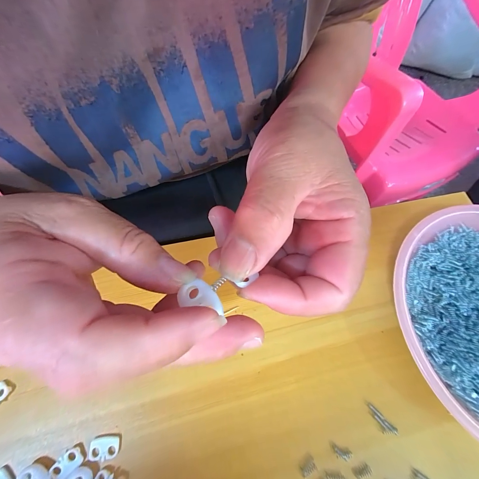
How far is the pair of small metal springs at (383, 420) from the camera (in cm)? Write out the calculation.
Opposite edges: (365, 402), (397, 434)
Actual size ≈ 3.4 cm
Apparent size = √((397 - 365)² + (434 - 402)²) = 45 px
Focal length ≈ 240 px
Depth = focal length × actual size / apparent size = 240 × 3.4 / 45 = 18.1 cm
